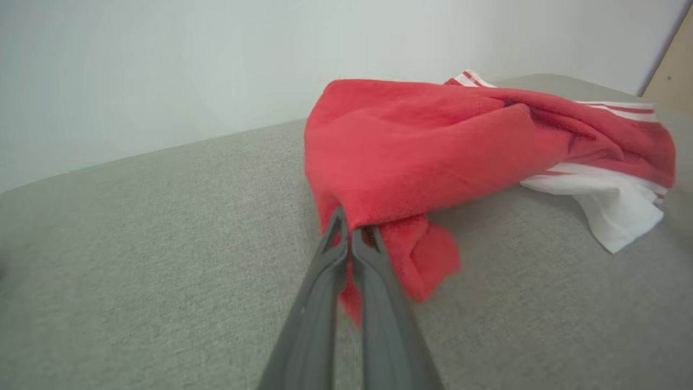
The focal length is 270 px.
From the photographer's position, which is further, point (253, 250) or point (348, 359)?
point (253, 250)

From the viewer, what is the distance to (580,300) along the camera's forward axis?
0.520 ft

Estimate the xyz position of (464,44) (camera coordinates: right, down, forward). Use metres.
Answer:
(0.273, -0.382, 0.598)

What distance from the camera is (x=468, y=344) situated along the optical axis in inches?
5.65

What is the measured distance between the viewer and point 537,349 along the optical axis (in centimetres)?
14.0

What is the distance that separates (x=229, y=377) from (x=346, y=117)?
6.77 inches

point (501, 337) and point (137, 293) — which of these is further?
point (137, 293)

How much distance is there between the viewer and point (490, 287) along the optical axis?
16.6 cm

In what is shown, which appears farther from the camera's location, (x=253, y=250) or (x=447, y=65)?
(x=447, y=65)

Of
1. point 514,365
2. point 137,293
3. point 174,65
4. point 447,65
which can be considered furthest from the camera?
point 447,65

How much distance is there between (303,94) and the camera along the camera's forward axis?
0.532 meters

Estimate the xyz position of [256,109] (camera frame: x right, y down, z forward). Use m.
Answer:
(-0.180, -0.195, 0.515)

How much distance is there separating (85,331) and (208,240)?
8.8 centimetres

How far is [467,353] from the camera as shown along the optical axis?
14.0 cm

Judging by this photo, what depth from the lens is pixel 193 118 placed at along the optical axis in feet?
1.579

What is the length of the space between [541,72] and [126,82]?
3.240 feet

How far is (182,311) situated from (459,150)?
0.191 meters

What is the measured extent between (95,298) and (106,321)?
2.5 cm

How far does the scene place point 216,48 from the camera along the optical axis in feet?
1.431

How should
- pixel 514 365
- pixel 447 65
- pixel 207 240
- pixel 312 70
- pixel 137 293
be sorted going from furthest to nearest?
1. pixel 447 65
2. pixel 312 70
3. pixel 207 240
4. pixel 137 293
5. pixel 514 365

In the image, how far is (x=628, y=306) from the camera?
15.4 cm

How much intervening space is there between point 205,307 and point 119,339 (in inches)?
2.01

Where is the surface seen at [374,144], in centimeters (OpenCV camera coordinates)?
(1.6, -3.8, 15.6)
